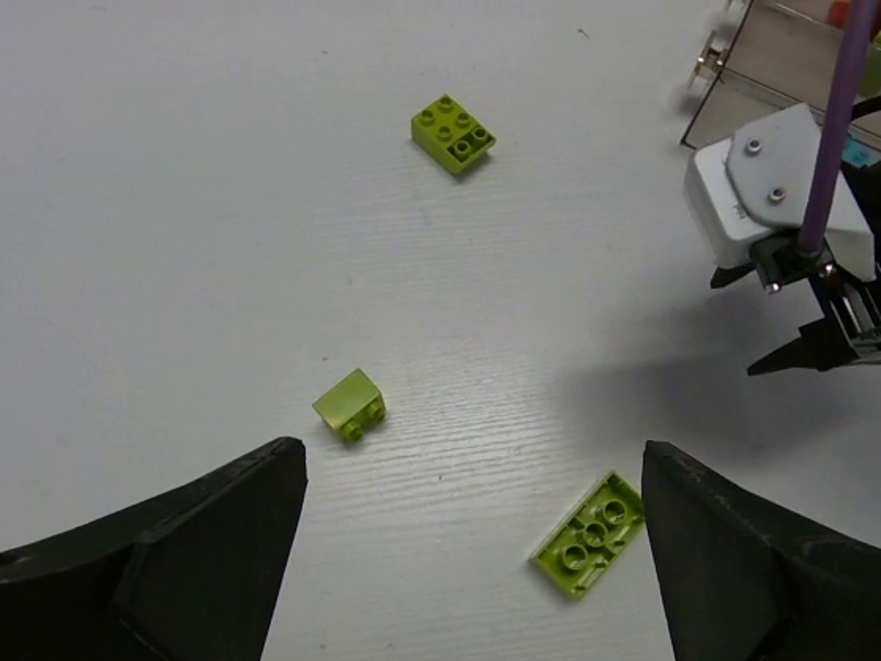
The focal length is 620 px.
how wide the lime green brick at (446, 130) is? Measure in inches.
1.9 inches
What's the camera depth reading for the lime green brick at (446, 130)? Measure in inches.
15.5 inches
